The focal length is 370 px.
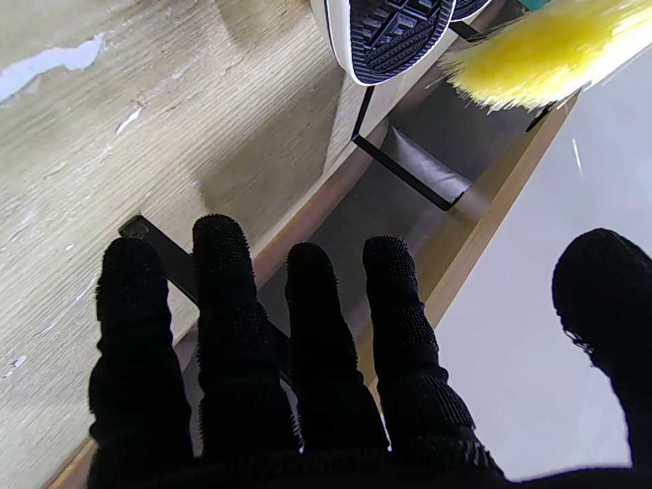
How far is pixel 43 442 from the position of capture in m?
0.293

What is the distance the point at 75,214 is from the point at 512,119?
0.615 meters

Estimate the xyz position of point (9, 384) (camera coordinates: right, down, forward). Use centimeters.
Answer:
(-17.6, 7.7, 20.2)

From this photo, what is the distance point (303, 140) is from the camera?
0.342 m

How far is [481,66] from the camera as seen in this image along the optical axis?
0.424 ft

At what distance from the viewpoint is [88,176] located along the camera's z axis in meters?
0.153

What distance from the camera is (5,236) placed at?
0.137 meters

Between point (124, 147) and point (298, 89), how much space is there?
142 millimetres

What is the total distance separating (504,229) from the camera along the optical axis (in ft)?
1.711

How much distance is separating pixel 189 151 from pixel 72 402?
0.234 m

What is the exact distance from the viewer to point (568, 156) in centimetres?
57.0

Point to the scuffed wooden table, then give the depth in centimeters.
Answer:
(13,204), 13.1 centimeters

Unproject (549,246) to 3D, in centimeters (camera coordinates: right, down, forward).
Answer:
(30.8, 0.3, 51.6)

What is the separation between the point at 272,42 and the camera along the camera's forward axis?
0.200m

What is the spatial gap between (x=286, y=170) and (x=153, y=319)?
272mm

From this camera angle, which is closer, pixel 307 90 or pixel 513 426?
pixel 307 90

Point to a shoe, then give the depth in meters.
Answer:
(397, 34), 0.175 meters

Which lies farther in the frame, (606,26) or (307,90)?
(307,90)

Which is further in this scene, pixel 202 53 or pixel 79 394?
pixel 79 394
